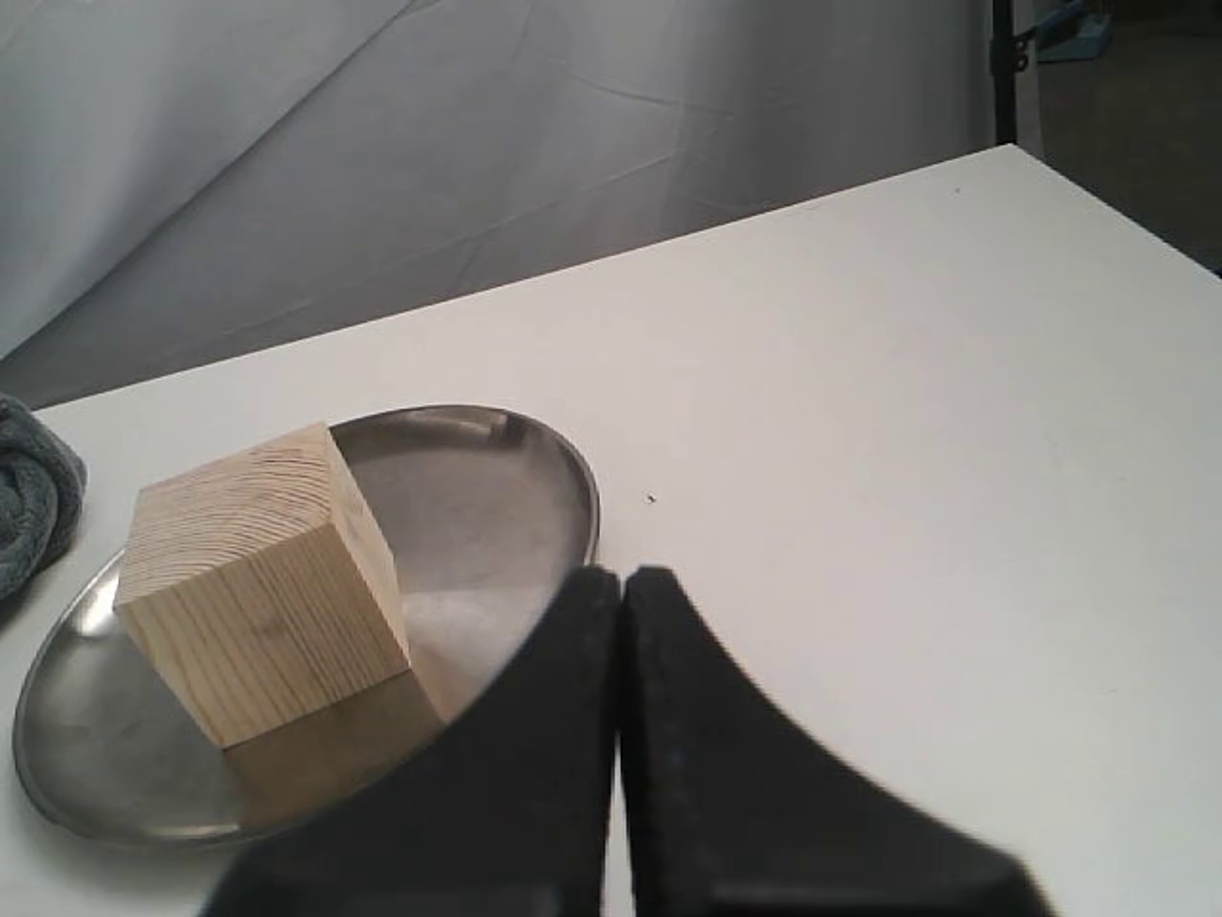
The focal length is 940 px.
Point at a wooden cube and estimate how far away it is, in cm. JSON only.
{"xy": [256, 600], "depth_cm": 34.8}
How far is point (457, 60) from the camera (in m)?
0.988
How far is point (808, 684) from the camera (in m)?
0.333
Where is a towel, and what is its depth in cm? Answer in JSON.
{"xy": [41, 469], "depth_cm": 51.7}
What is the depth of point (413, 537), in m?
0.457
